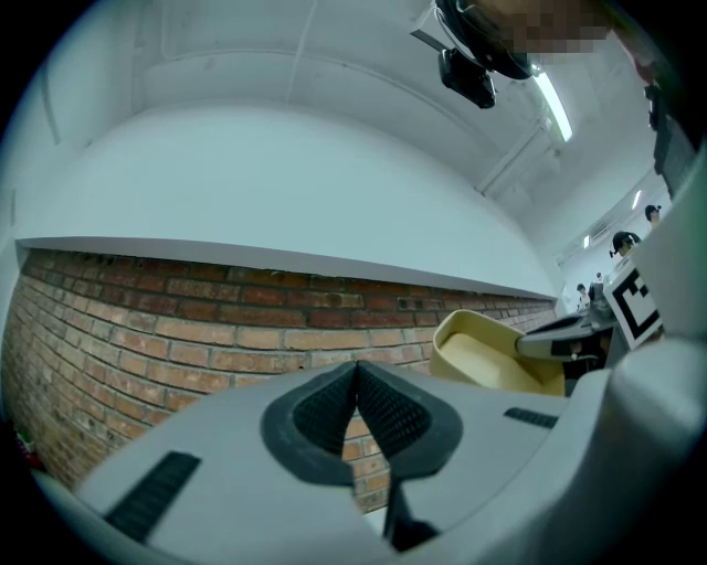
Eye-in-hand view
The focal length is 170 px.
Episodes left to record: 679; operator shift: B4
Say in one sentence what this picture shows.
A wide-angle view past a gripper's closed black-tipped jaws shows a brick wall, a yellow container held by another gripper, and a white ceiling.
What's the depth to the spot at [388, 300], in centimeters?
54.4
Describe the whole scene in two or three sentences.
A gripper with grey fingers and black textured tips is in the foreground, in front of a brick wall with a white section above it. To the right, a second gripper with a black-and-white marker is beside a yellow container. People wearing dark headgear are visible in the background, and another person is partly in view at the top with their face blurred.
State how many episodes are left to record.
679 episodes
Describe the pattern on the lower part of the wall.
Rows of reddish-brown and tan bricks
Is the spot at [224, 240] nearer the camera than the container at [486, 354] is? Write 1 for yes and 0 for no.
0
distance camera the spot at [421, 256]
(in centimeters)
49.4
